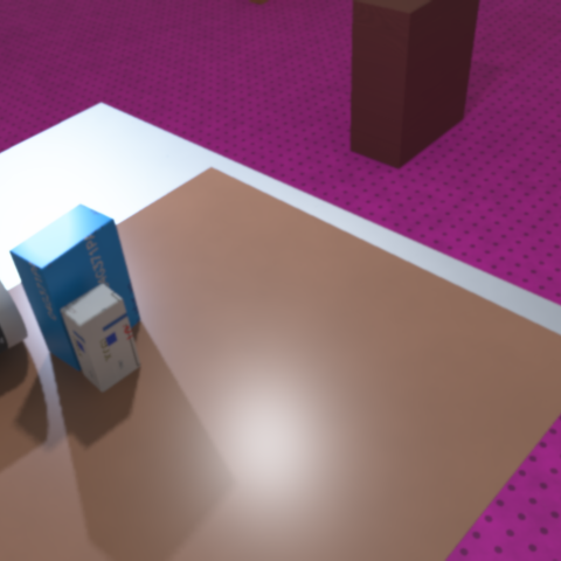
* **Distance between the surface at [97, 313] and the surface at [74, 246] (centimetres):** 4.5
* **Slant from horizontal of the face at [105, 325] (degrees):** 90
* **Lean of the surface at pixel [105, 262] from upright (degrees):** 0
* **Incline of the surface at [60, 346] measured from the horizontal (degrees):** 90
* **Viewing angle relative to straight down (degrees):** 48
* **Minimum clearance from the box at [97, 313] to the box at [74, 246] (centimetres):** 0.5
